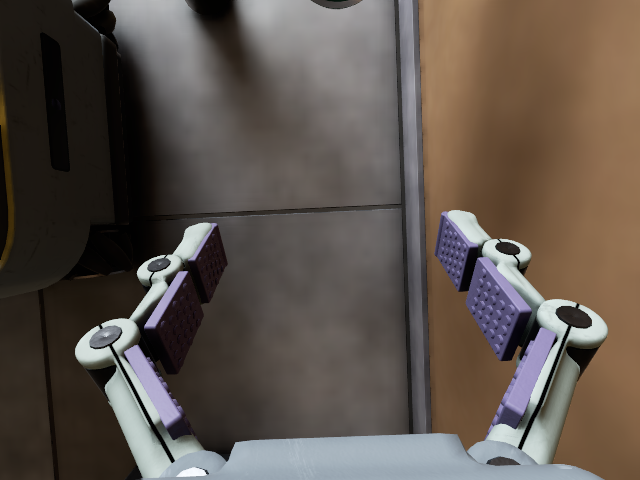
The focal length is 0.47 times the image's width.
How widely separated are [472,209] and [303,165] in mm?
283

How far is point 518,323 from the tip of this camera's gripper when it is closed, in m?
0.076

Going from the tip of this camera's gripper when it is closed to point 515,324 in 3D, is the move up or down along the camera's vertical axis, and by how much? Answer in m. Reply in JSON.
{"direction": "down", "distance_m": 0.022}

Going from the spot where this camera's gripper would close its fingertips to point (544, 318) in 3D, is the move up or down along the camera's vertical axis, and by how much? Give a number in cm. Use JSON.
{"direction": "down", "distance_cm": 1.9}

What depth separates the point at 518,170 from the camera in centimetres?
22.3

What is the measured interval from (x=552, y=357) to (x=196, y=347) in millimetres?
537

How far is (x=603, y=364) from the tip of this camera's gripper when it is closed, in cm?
15.4

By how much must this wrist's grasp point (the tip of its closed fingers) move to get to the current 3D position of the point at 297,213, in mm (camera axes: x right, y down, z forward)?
(-41, -44, 368)

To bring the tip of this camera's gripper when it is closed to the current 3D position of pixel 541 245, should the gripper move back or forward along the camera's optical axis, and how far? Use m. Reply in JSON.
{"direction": "forward", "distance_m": 0.062}

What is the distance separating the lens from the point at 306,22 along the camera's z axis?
0.494 m

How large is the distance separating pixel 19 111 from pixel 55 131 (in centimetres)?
3.9

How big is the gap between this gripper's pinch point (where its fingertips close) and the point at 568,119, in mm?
154

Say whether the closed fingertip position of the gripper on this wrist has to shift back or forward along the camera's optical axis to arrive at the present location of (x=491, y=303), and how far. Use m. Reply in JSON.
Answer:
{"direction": "back", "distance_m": 0.040}

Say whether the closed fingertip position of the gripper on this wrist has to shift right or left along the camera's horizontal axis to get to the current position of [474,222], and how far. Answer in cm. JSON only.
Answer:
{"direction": "right", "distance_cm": 5.8}

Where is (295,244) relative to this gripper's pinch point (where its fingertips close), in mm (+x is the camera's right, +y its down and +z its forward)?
(-44, 6, 370)

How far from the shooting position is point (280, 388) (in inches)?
20.51

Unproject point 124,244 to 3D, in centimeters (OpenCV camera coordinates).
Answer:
(-28.4, 0.7, 45.9)

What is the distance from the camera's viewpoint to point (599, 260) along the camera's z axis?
0.524 ft

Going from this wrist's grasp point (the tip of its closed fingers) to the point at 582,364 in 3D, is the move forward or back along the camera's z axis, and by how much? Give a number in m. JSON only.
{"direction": "back", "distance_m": 0.058}

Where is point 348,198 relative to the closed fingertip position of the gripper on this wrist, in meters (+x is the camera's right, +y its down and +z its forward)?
(0.041, -0.068, 0.365)
